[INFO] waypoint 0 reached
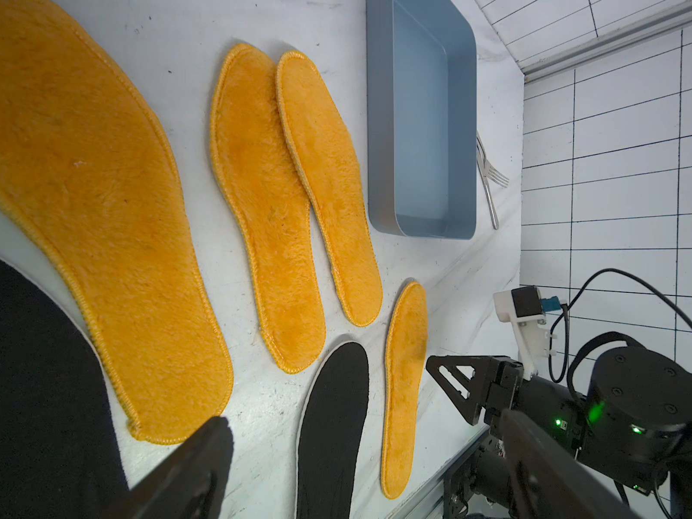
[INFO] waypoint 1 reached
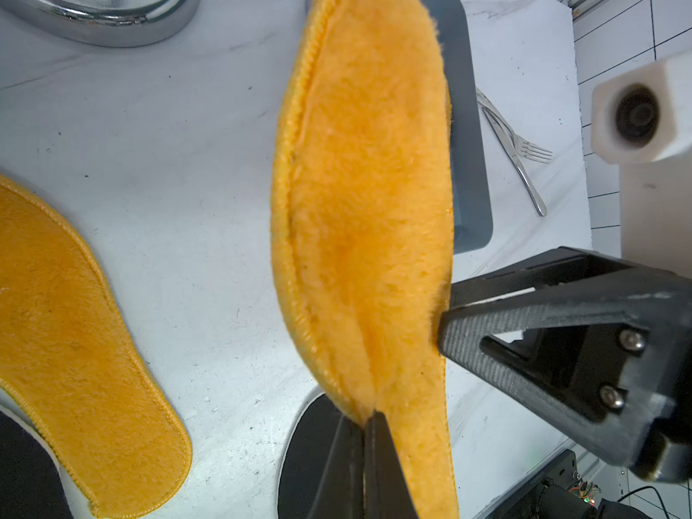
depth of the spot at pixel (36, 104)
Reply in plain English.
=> About 19.0 cm.
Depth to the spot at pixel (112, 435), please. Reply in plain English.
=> Close to 20.0 cm.
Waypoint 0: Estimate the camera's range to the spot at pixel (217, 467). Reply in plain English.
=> Around 8.8 cm.
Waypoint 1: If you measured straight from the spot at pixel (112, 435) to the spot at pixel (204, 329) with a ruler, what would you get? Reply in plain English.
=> I'd say 8.1 cm.
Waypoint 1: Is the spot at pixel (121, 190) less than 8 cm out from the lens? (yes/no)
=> No
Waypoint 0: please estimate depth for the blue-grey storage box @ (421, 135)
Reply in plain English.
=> About 38.5 cm.
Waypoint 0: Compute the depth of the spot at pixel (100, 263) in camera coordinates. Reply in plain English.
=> The depth is 16.0 cm.
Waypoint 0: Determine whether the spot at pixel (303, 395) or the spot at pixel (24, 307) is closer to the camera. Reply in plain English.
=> Closer: the spot at pixel (24, 307)
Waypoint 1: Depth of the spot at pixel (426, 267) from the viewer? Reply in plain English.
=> Close to 11.5 cm.
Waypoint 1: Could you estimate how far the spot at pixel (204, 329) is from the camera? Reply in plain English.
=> It's about 23.0 cm away.
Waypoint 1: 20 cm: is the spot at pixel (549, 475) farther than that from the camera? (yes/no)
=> Yes
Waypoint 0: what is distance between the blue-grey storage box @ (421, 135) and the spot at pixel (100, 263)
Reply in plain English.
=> About 35.9 cm apart.
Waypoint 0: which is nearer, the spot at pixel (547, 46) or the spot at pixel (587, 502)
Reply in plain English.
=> That would be the spot at pixel (587, 502).
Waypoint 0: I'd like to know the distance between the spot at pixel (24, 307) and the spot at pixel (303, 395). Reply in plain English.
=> About 19.1 cm.
